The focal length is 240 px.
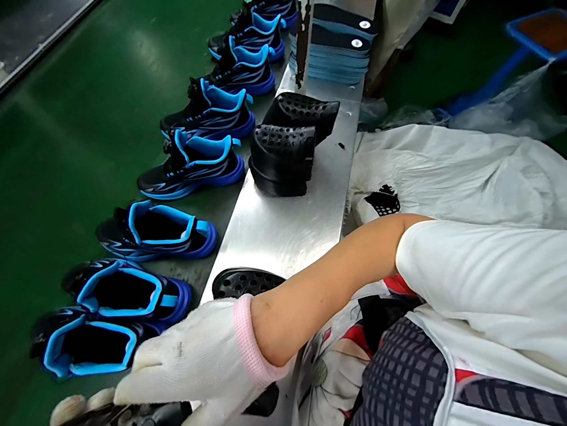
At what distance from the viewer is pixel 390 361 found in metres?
0.200

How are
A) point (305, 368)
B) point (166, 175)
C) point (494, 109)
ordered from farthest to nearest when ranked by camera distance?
point (494, 109), point (166, 175), point (305, 368)

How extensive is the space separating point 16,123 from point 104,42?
15.16 inches

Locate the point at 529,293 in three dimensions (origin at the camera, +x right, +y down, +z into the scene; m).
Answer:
(0.160, 0.052, 0.155)

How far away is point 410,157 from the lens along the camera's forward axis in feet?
2.682

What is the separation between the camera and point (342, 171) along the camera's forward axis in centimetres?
58.1

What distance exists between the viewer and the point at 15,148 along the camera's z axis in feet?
2.493

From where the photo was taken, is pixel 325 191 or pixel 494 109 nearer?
pixel 325 191

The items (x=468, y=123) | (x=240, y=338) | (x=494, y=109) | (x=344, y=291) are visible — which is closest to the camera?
(x=240, y=338)

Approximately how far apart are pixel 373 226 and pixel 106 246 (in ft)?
1.621

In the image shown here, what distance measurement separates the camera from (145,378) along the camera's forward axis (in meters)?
0.168

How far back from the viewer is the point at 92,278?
351mm

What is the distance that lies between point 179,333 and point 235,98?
21.87 inches

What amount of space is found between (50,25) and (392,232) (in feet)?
4.195

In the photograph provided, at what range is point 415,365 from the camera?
18.1 centimetres

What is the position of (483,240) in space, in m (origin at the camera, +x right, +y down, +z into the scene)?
(0.171, 0.023, 0.204)

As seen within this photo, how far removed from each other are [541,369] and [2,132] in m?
1.246

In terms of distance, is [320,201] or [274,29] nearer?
[320,201]

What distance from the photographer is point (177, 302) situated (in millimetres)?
424

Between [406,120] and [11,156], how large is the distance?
1773 millimetres

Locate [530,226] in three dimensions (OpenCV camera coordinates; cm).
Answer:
(67.0, 3.6, 64.9)

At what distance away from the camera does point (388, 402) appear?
183 millimetres

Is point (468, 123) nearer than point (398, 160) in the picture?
No
